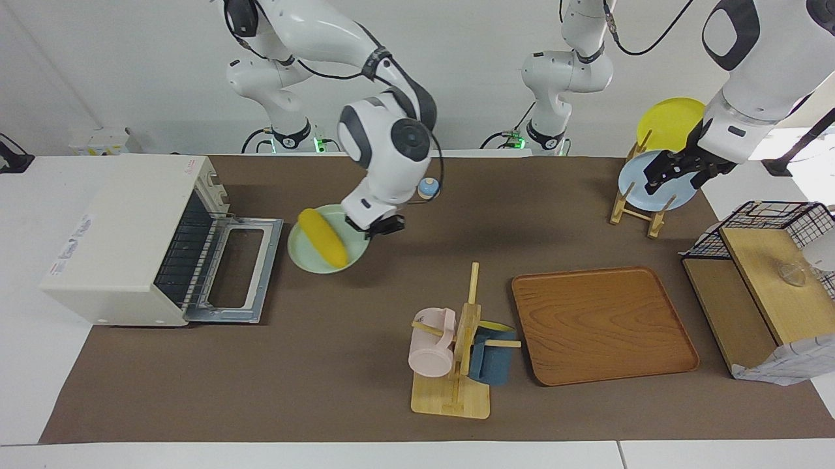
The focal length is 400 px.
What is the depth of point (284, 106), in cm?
117.8
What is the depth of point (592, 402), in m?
0.831
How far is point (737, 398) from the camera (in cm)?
84.6
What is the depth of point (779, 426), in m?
0.815
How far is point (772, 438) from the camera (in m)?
0.805
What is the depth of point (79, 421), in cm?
79.0
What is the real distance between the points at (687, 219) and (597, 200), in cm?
24.8
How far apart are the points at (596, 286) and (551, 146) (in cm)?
53.3
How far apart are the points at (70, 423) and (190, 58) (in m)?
1.364
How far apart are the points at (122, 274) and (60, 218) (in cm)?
52.6
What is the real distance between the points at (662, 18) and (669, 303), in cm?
121.0
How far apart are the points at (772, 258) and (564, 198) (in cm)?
47.3
